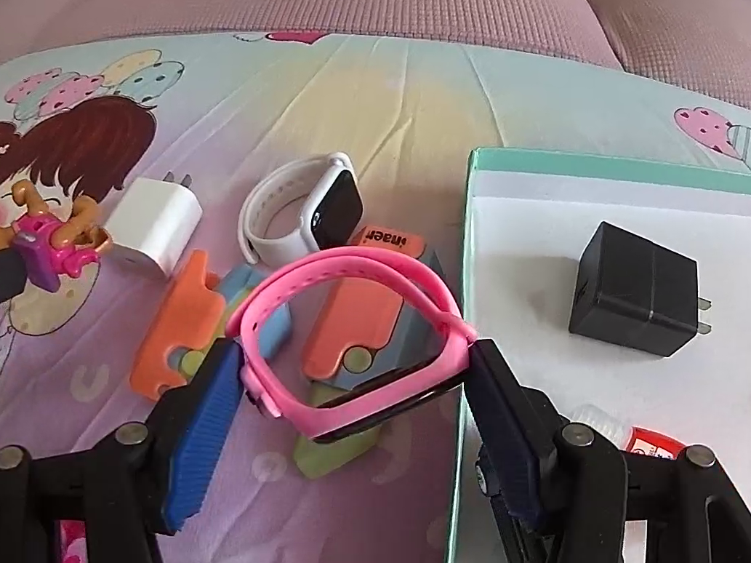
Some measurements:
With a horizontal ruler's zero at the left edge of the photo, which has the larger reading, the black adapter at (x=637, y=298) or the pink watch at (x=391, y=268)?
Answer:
The black adapter
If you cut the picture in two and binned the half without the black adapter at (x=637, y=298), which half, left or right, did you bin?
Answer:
Left
